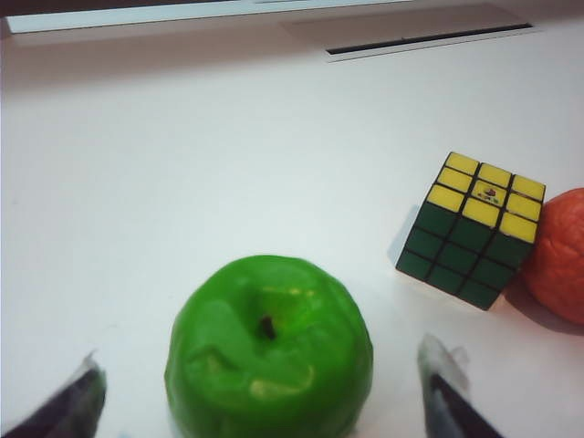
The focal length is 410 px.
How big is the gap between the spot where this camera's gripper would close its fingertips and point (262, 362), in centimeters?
3.8

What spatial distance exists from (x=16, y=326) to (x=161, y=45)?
0.34 meters

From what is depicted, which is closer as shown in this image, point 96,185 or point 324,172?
point 96,185

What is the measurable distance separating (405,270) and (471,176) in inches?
2.63

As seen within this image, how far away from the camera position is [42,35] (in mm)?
438

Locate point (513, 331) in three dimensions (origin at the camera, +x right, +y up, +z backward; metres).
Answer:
(0.120, -0.063, -0.233)

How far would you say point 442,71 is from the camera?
0.48 metres

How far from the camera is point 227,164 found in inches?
12.37

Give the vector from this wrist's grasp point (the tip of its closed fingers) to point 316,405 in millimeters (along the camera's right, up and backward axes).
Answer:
(14, -19, -33)

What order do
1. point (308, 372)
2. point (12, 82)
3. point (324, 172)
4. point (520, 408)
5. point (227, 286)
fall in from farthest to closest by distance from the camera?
point (12, 82)
point (324, 172)
point (520, 408)
point (227, 286)
point (308, 372)

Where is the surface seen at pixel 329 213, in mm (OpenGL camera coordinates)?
(21, 5, -288)

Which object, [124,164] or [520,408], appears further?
[124,164]

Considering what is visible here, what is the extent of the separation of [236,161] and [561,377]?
247 mm

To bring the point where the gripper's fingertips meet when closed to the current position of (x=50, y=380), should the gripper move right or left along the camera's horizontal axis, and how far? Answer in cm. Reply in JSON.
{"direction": "left", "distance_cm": 10.4}

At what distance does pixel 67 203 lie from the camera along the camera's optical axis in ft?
0.88

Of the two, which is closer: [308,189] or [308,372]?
[308,372]

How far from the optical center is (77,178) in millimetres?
285

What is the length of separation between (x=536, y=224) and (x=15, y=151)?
1.114ft

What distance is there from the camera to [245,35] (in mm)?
491

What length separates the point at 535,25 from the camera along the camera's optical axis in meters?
0.64

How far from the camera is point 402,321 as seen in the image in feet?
0.76

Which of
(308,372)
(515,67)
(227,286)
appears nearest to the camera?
(308,372)

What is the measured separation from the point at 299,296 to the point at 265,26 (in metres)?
0.46

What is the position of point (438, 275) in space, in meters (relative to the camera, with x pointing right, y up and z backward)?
(0.081, -0.032, -0.243)

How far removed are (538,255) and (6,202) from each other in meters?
0.32

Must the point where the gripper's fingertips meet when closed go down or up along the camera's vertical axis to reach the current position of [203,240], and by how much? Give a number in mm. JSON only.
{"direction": "up", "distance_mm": 25}

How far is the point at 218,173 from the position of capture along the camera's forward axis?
1.003 ft
